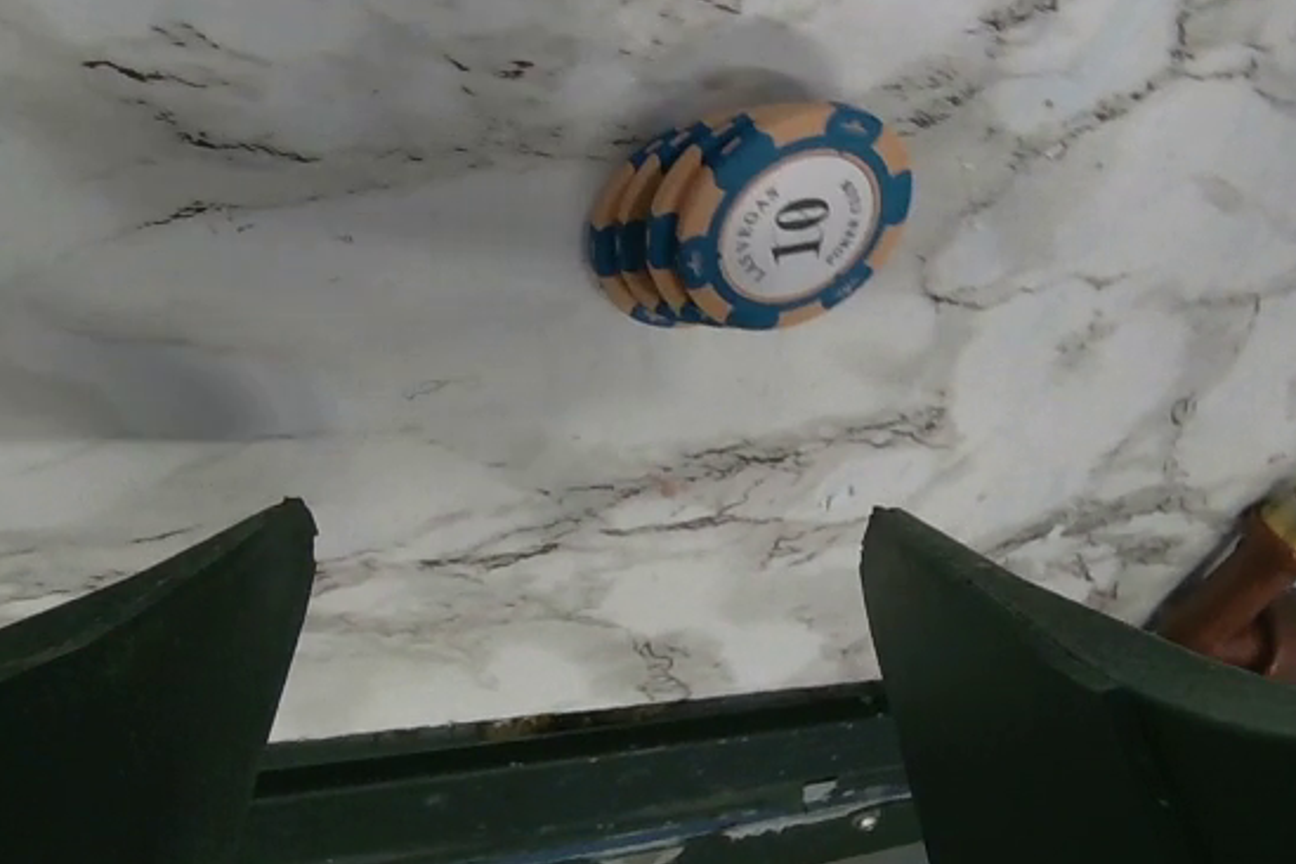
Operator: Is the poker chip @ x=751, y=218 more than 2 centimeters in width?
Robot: yes
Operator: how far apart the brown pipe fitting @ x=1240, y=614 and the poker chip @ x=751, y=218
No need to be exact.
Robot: Somewhere around 29 centimeters.
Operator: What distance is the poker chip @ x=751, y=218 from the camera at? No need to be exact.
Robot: About 14 centimeters from the camera.
